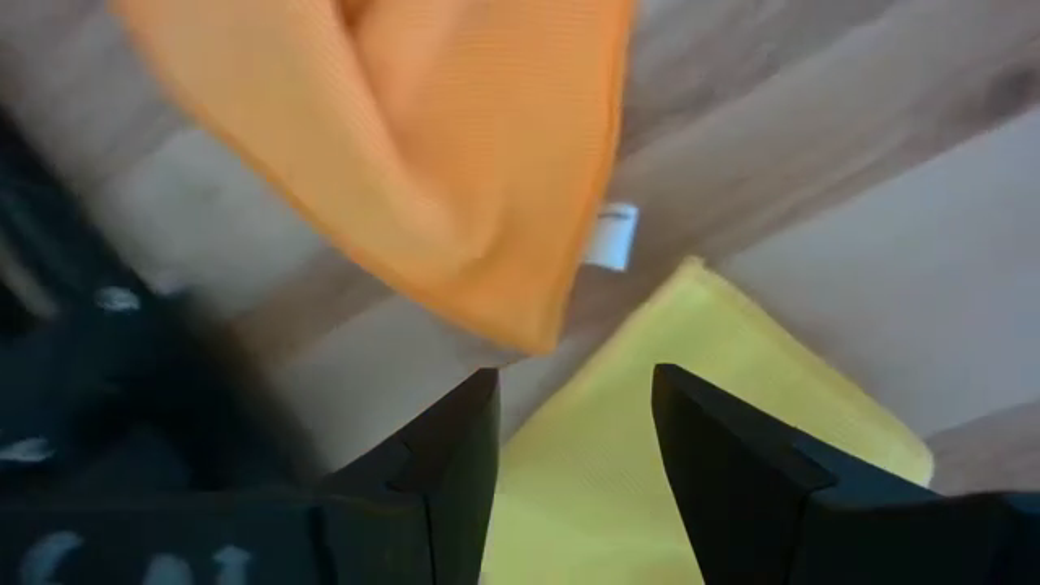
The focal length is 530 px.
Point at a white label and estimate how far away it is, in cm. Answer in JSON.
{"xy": [608, 251], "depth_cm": 16.6}
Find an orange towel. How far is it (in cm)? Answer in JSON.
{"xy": [420, 112], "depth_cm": 15.9}
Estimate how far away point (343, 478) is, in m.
0.06
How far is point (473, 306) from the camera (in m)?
0.17
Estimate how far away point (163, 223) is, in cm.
19.8
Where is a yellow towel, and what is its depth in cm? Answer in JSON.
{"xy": [587, 525], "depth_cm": 18.8}
